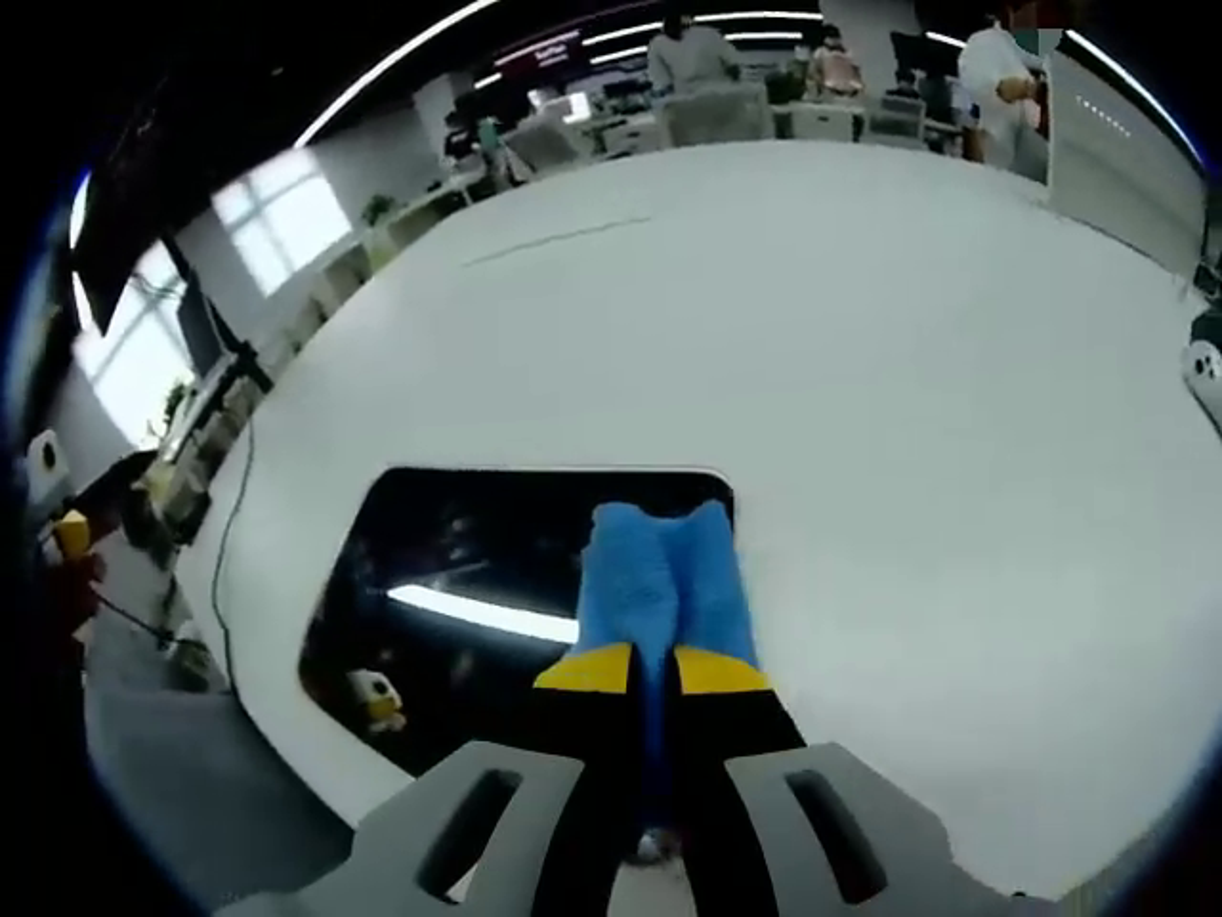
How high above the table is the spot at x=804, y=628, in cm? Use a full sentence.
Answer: Measured up from the table, the spot at x=804, y=628 is at 0.0 centimeters.
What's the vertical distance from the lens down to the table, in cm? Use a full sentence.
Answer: The lens's height over the table is 14.4 centimeters.
